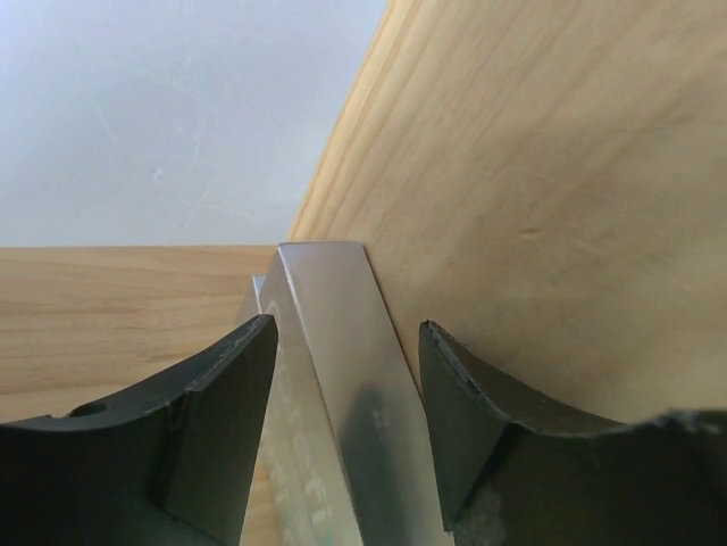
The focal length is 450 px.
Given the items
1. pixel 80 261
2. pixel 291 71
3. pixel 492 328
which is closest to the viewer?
pixel 492 328

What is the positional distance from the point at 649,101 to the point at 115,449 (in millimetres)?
115

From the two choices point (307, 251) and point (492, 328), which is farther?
point (307, 251)

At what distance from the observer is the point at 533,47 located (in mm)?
117

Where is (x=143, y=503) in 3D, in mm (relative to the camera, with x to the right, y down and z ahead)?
(-32, 33, 65)

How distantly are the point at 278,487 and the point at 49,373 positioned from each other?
11.5cm

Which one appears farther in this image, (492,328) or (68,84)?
(68,84)

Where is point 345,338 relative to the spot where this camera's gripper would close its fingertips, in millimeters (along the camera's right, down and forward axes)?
(-1, 5, 16)

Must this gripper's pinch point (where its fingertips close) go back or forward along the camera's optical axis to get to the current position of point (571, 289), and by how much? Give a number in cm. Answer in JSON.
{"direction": "back", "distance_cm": 3.9}

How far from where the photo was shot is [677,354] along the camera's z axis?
9.0 centimetres

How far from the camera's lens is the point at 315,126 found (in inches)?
14.56

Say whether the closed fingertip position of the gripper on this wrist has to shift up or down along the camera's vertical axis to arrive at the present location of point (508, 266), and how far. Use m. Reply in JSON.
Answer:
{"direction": "up", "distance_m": 0.020}

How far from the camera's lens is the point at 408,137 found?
0.167 meters

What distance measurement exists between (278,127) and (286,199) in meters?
0.057

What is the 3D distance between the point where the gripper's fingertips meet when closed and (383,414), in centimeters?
3.3

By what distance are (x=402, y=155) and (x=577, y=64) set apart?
0.074 meters

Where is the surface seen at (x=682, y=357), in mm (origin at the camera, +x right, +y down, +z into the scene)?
(65, 16, 89)

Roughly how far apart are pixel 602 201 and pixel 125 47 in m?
0.319

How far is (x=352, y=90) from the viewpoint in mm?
203

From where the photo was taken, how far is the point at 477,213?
0.137m

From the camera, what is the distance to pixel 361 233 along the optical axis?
199 millimetres

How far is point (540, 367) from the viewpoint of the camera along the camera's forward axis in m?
0.119

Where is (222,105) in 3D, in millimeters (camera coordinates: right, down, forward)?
(-104, -129, 332)

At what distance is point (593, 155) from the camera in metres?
0.104

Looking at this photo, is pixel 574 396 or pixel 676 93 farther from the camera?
pixel 574 396

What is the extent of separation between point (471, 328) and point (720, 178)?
7.6cm

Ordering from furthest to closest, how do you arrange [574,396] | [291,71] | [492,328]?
[291,71] > [492,328] > [574,396]
